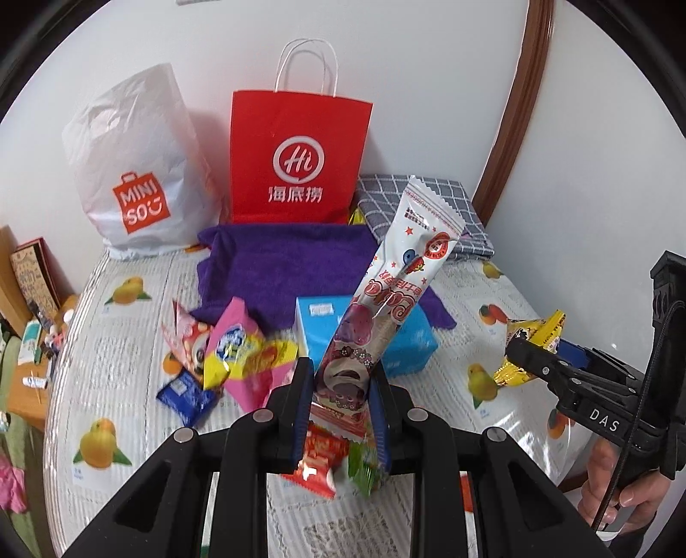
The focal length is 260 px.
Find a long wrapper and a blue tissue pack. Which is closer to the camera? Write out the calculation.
Long wrapper: pixel (425, 231), depth ≈ 9.6 cm
Blue tissue pack: pixel (413, 345), depth ≈ 28.0 cm
Depths: 9.6 < 28.0
Closer to the camera: long wrapper
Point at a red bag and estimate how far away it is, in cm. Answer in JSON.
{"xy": [296, 146], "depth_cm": 36.8}
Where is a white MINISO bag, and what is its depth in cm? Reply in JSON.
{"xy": [148, 196], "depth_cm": 31.3}
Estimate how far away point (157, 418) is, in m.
0.211
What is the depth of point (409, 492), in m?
0.207
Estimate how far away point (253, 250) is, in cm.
43.5
